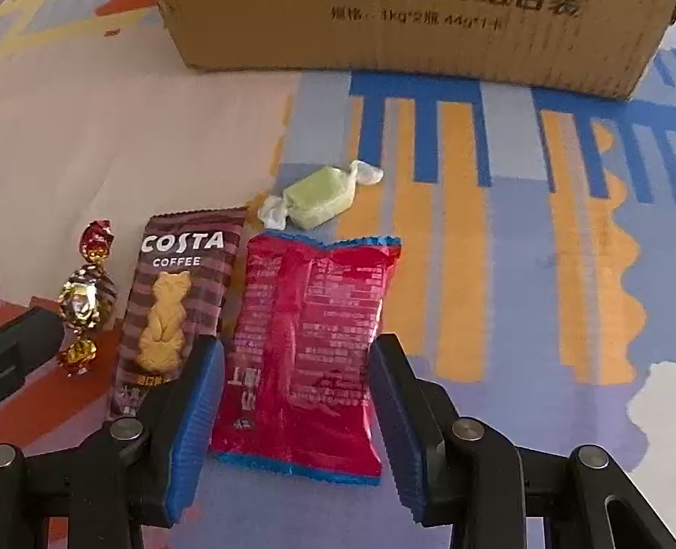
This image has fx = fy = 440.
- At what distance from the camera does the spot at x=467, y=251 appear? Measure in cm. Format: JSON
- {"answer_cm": 15.7}
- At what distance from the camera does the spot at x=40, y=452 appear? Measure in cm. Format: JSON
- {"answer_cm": 14.0}
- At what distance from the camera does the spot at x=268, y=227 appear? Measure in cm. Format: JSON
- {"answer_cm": 16.1}
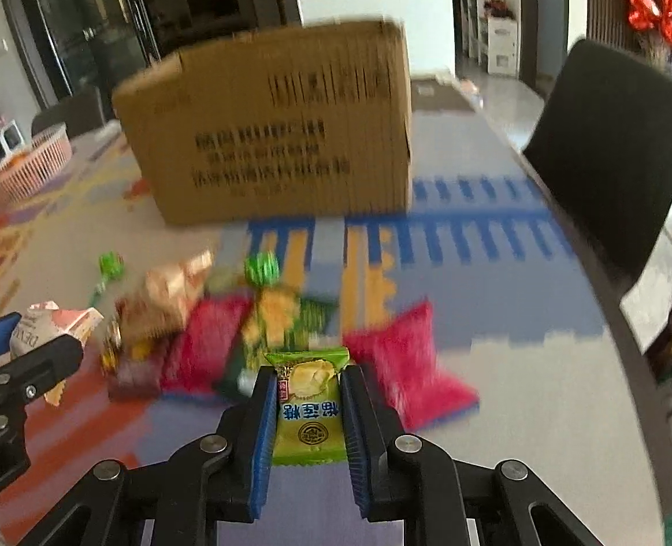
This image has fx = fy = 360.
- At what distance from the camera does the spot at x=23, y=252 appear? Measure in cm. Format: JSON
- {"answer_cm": 36.4}
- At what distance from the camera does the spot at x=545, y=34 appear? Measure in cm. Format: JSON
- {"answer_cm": 235.1}
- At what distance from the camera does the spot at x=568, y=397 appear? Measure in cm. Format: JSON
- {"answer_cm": 17.3}
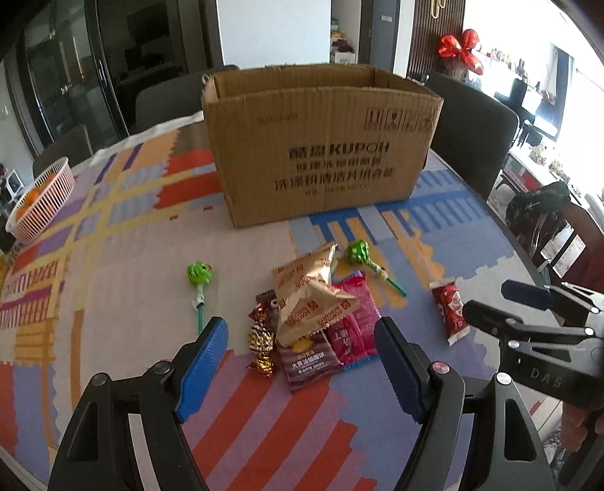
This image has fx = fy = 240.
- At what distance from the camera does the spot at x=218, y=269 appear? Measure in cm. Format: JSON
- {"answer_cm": 23.9}
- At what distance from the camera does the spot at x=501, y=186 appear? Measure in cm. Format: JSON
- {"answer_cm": 155.1}
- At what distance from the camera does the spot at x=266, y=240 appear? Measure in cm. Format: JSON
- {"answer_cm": 26.2}
